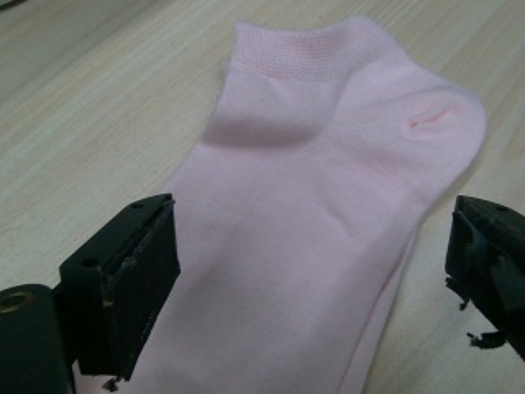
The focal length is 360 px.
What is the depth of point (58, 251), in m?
0.12
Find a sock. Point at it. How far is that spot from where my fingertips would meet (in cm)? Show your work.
Where the fingertips would meet: at (310, 220), depth ≈ 11.4 cm
Sock: at (342, 138), depth ≈ 14.0 cm
Ahead = object depth - fingertip depth = 14.0 - 11.4 = 2.6 cm
Right of the fingertips ≈ 1.5 cm
Down from the fingertips ≈ -3.1 cm
Distance = √(ahead² + right² + down²) = √(2.6² + 1.5² + (-3.1)²) = 4.3 cm
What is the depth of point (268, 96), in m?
0.15
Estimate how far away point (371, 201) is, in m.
0.13
